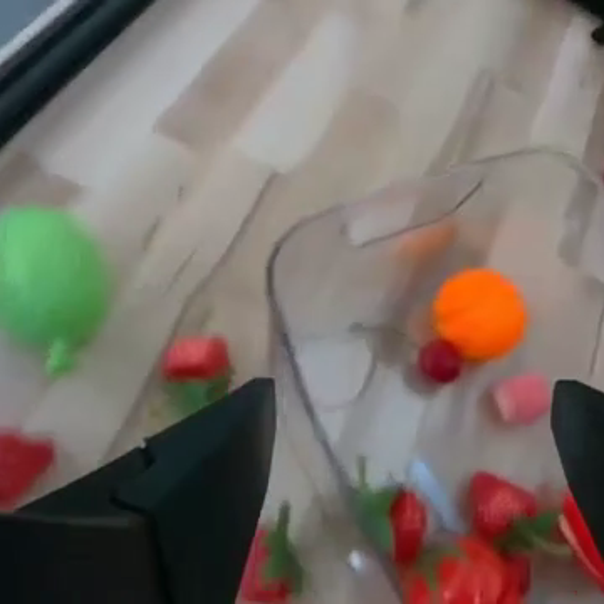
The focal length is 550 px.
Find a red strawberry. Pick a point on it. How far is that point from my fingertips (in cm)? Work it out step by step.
Where the fingertips would meet: at (417, 402), depth ≈ 11.0 cm
Red strawberry: at (197, 354), depth ≈ 24.6 cm
Ahead = object depth − fingertip depth = 24.6 − 11.0 = 13.6 cm
Right of the fingertips ≈ -8.7 cm
Down from the fingertips ≈ 0.3 cm
Total distance = √(ahead² + right² + down²) = √(13.6² + (-8.7)² + 0.3²) = 16.1 cm
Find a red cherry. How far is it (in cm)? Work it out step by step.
Position in the image: (438, 354)
Opposite edges: (424, 346), (456, 378)
Span in the image = √((456 − 424)² + (378 − 346)²) = 45 px
True span ≈ 2.4 cm
Depth = focal length × true span ÷ span in the image = 550 × 2.4 ÷ 45 = 29.3 cm
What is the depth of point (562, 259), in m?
0.37
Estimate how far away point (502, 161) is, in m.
0.39
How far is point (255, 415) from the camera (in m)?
0.09
